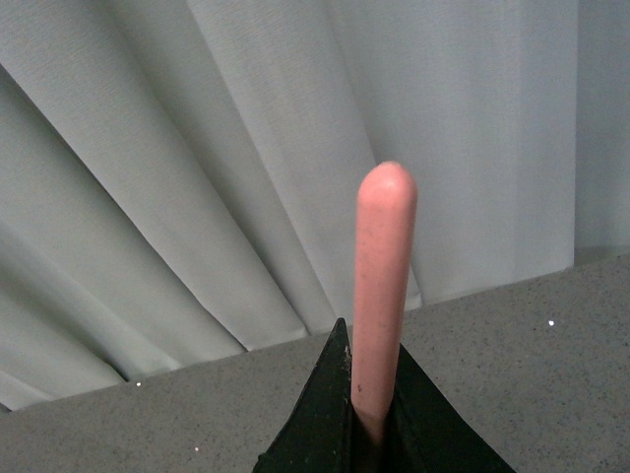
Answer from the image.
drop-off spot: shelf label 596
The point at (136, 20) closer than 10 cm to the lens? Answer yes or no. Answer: No
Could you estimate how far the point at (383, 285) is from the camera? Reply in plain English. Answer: Close to 6.1 cm.
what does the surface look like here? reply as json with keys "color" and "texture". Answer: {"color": "dark grey", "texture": "speckled"}
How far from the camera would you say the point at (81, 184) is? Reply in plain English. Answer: 33.0 cm or so.
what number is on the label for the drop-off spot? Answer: shelf label 596
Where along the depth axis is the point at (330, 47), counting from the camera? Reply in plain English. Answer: Roughly 26.5 cm.
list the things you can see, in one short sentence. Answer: there's a pink rounded stick, black gripper jaws, a pale curtain and a grey surface.
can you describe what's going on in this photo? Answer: a smooth pink stick-like thing with a rounded tip points upward between dark gripper jaws at the bottom of the view. behind it is a dark grey speckled surface with a few tiny white spots, and pale grey curtain folds fill the background.
